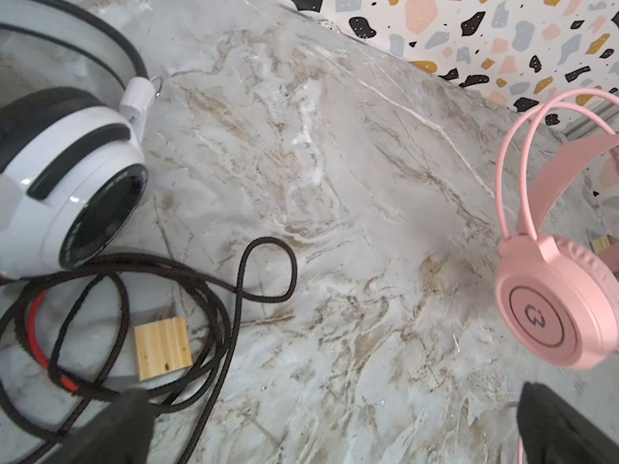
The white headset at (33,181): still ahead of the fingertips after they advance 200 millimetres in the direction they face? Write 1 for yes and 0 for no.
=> 0
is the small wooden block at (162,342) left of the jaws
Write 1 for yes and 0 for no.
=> 1
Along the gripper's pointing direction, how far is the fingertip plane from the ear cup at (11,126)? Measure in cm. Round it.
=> Approximately 10 centimetres.
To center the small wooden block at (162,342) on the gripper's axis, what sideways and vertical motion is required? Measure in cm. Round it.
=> Go 11 centimetres left and 9 centimetres down.
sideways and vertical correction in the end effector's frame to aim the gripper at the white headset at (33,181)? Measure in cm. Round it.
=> Move the gripper 13 centimetres left and 2 centimetres up.
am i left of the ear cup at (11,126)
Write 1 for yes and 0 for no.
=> 0
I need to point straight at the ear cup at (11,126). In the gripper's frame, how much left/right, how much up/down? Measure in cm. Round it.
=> To line the gripper up with the ear cup at (11,126) in its own frame, it should move 14 centimetres left and 4 centimetres up.
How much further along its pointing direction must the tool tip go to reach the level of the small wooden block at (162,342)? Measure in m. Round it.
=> About 0.11 metres, forward only.
